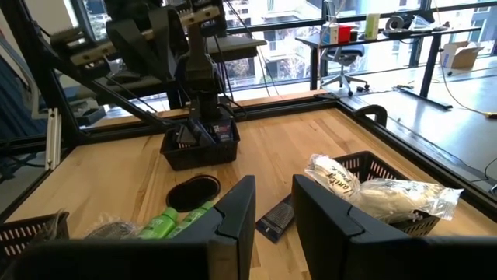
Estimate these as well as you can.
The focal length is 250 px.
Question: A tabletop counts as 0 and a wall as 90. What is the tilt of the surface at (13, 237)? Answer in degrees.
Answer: 77°

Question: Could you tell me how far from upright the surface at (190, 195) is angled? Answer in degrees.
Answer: 86°

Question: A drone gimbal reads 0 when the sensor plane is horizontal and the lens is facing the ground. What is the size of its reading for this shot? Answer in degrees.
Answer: 62°

